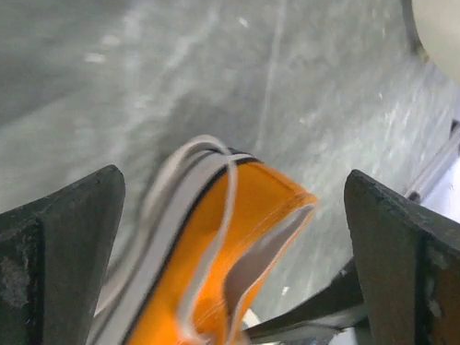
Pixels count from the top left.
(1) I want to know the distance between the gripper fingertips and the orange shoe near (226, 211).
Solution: about 6.1 centimeters
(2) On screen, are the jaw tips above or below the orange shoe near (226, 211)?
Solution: above
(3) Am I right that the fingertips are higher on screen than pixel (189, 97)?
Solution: no
